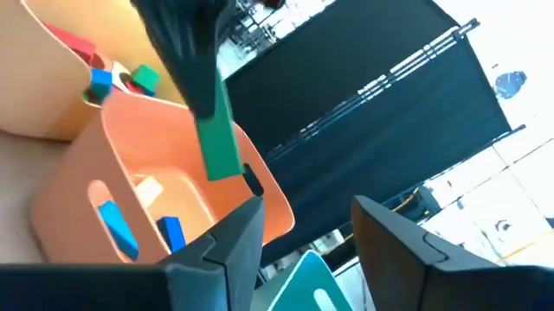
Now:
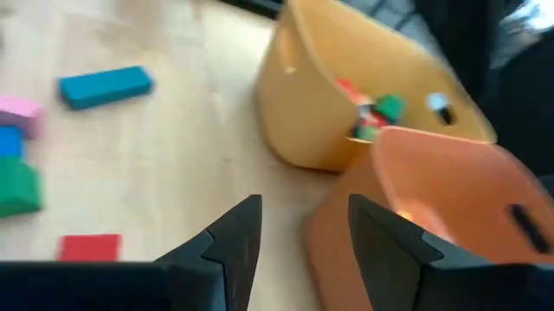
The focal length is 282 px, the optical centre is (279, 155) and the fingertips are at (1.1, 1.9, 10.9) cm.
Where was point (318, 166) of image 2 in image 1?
[48, 135]
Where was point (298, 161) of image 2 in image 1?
[17, 129]
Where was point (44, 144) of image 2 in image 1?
out of view
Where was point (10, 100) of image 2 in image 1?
out of view
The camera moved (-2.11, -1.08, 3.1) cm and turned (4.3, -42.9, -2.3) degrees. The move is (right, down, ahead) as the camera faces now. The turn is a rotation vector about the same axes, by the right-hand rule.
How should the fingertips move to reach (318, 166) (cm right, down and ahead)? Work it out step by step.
In image 1: (48, 135)
Lens distortion: small, but the parallax is too slight for a reliable depth
Depth by eye ≈ 30.9 cm
Right of the camera = (x − centre x) × depth / focal length = (318 − 279) × 30.9 / 282 = 4.3 cm
Down from the camera = (y − centre y) × depth / focal length = (166 − 155) × 30.9 / 282 = 1.2 cm
From the fingertips = (right, down, depth) − fingertips = (4.3, 1.2, 30.9) − (1.1, 1.9, 10.9) = (3.2, -0.7, 20.0) cm
Would the fingertips close on that exact spot? no
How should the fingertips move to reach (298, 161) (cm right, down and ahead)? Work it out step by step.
In image 1: (17, 129)
Lens distortion: small, but the parallax is too slight for a reliable depth
Depth by eye ≈ 30.0 cm
Right of the camera = (x − centre x) × depth / focal length = (298 − 279) × 30.0 / 282 = 2.0 cm
Down from the camera = (y − centre y) × depth / focal length = (161 − 155) × 30.0 / 282 = 0.6 cm
From the fingertips = (right, down, depth) − fingertips = (2.0, 0.6, 30.0) − (1.1, 1.9, 10.9) = (0.9, -1.3, 19.1) cm
Would the fingertips close on that exact spot? no
